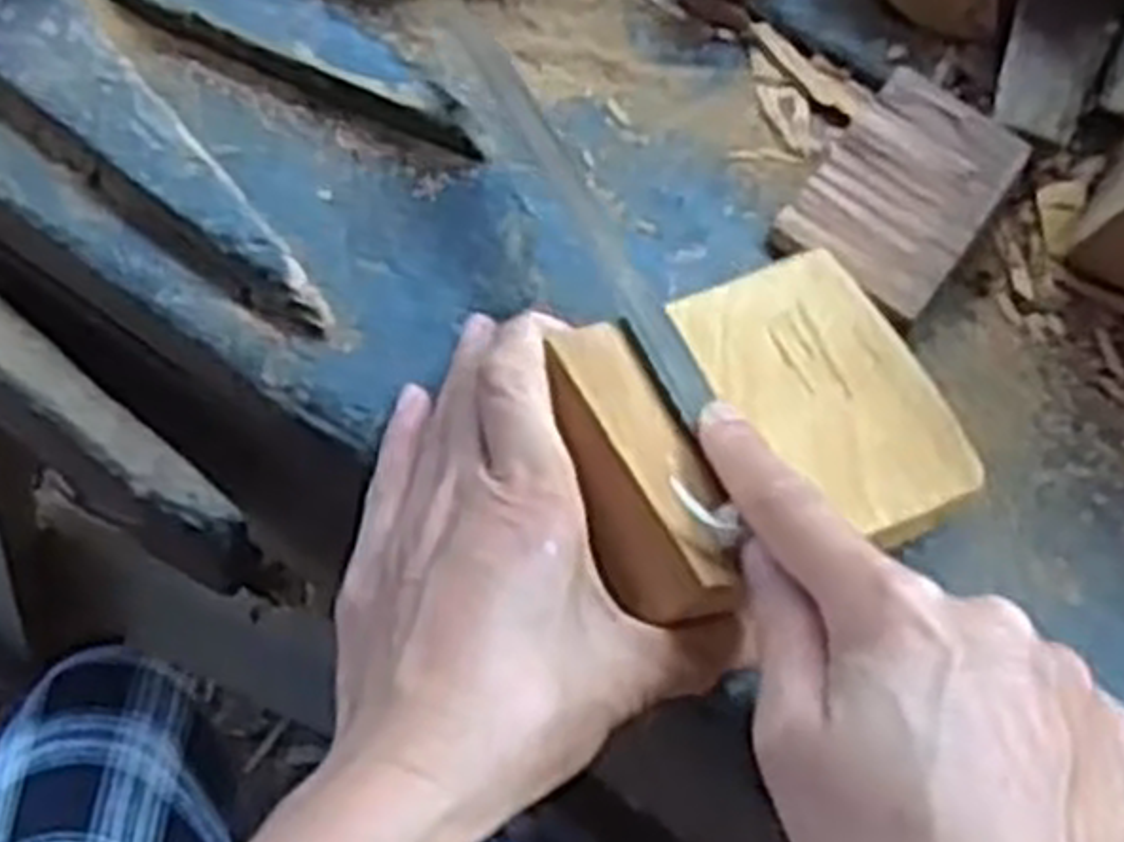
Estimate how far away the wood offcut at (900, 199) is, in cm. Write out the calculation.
Edge pixels: (981, 112), (861, 287)
Actual size ≈ 6.8 cm
Size in pixels = √((981 - 861)² + (287 - 112)²) = 212 px
Focal length ≈ 1500 px
Depth = focal length · actual size / size in pixels = 1500 · 6.8 / 212 = 48.1 cm
